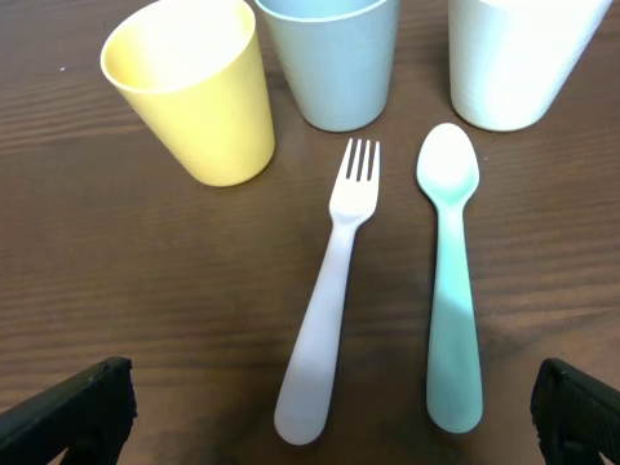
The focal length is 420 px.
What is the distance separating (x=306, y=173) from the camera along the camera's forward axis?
254mm

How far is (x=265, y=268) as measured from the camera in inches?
8.83

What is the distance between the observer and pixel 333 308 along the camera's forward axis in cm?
20.1

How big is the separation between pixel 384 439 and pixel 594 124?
0.214 metres

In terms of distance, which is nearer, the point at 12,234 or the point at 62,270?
the point at 62,270

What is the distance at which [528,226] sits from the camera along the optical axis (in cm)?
21.1

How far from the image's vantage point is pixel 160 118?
0.200m

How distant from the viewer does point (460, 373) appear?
0.175 metres

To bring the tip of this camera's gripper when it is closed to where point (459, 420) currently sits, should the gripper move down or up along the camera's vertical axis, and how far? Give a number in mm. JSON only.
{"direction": "down", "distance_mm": 42}

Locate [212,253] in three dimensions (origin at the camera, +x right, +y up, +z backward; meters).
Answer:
(-0.054, -0.012, -0.234)

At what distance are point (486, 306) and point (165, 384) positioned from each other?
0.509 feet

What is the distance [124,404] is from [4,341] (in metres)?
0.179

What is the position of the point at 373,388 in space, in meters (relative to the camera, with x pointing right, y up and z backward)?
(0.028, -0.068, -0.183)

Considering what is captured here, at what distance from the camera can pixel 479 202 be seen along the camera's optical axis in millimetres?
224

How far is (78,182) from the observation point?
0.282 meters

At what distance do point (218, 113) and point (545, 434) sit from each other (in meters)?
0.179

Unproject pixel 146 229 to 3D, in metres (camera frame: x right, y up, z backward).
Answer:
(-0.096, 0.002, -0.251)

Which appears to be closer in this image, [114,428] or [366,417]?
[114,428]

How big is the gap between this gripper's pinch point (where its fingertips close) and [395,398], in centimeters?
9.8

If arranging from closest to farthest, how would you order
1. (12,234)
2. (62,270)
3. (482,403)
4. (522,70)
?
(482,403) < (522,70) < (62,270) < (12,234)

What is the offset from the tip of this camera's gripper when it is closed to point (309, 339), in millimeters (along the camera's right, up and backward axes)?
(-3, -15, -99)

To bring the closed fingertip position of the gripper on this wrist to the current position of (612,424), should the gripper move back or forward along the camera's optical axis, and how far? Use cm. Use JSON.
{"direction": "back", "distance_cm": 3.1}

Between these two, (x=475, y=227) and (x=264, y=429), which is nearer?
(x=264, y=429)

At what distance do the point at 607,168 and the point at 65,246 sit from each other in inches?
12.35

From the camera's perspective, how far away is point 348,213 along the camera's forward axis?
0.230 meters

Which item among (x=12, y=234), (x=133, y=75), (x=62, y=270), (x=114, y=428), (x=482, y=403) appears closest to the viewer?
(x=114, y=428)

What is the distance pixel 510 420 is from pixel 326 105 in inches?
7.28
